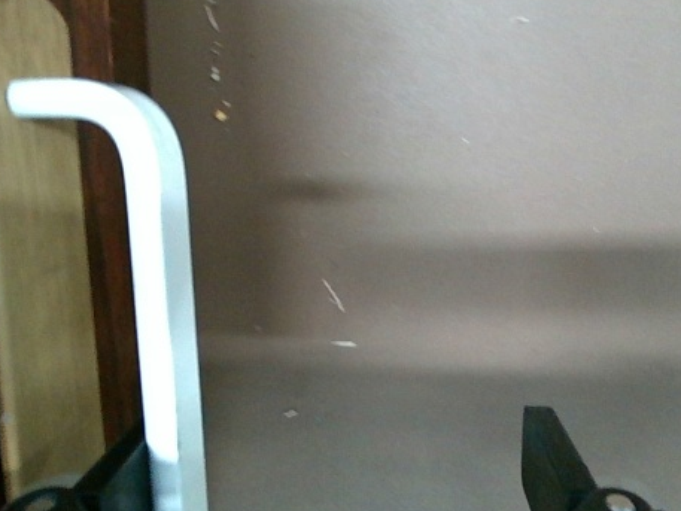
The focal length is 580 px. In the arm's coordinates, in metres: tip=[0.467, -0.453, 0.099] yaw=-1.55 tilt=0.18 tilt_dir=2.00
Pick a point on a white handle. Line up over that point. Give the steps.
White handle: at (154, 286)
Going straight down, the gripper lands at: (406, 299)
Offset right in the image ≈ -0.030 m
Offset up in the image ≈ 0.053 m
Image right, in the arm's axes = (cos(yaw), sin(yaw)) = (cos(-1.55), sin(-1.55)) = (0.021, -1.000)
Image up, in the arm's axes = (-sin(yaw), cos(yaw)) = (1.000, 0.021)
Move = offset right · image right + offset up · image up = -0.030 · (0.021, -1.000) + 0.053 · (1.000, 0.021) = (0.052, 0.031) m
Target = tip + move = (0.467, -0.453) + (0.052, 0.031) = (0.519, -0.422) m
Distance to move = √(0.052² + 0.031²) = 0.061 m
Lined up before the move (within 0.02 m)? 0.061 ≥ 0.02, so no
